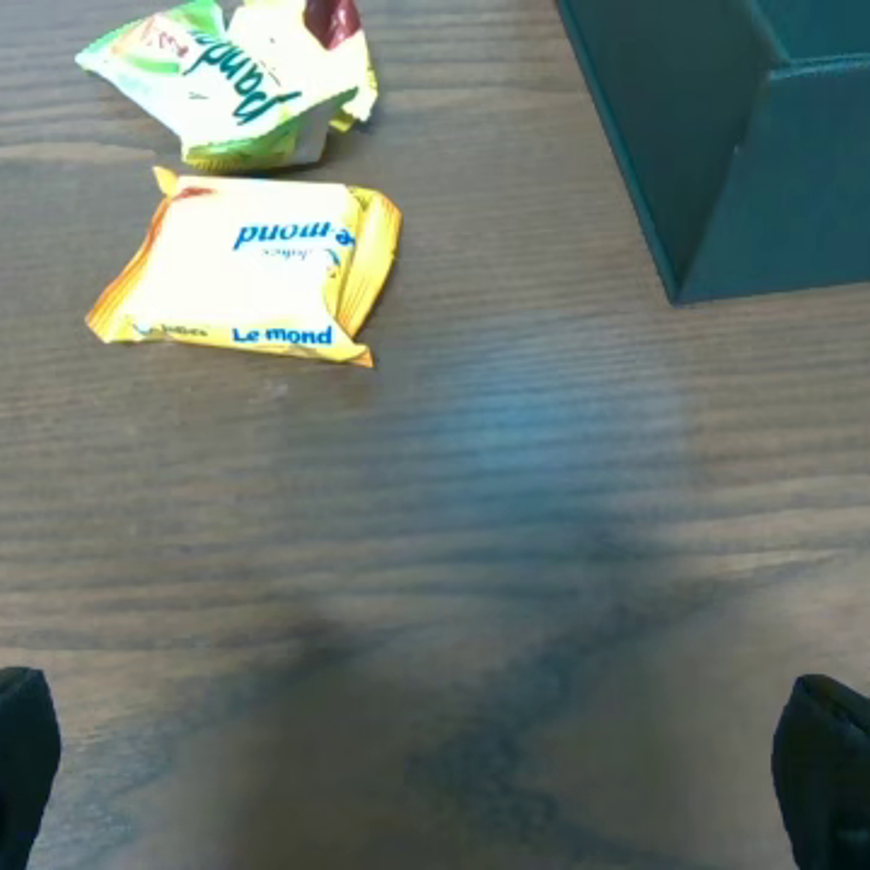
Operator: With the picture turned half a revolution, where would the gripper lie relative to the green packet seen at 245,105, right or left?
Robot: left
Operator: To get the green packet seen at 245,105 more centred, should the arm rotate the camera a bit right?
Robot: no
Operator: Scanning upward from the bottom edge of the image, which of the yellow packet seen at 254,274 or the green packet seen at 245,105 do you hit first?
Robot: the yellow packet
